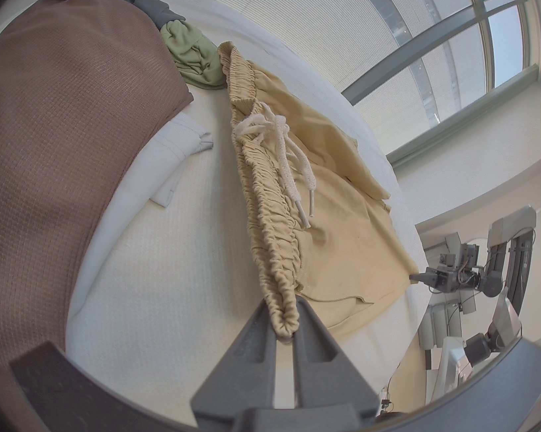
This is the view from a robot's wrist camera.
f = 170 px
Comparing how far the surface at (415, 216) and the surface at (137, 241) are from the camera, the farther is the surface at (415, 216).
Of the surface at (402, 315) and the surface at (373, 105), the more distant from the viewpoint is the surface at (373, 105).
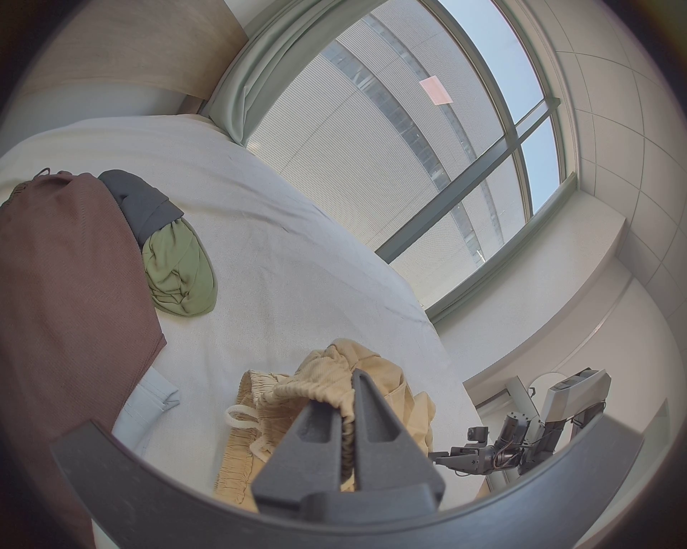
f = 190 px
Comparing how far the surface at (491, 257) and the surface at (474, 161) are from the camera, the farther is the surface at (491, 257).
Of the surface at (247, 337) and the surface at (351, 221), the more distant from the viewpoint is the surface at (351, 221).
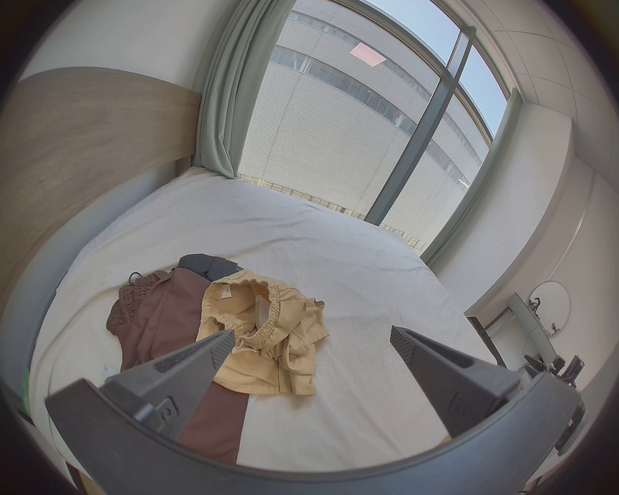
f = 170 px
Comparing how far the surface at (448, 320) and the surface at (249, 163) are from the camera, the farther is the surface at (249, 163).
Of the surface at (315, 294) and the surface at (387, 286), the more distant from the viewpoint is the surface at (387, 286).
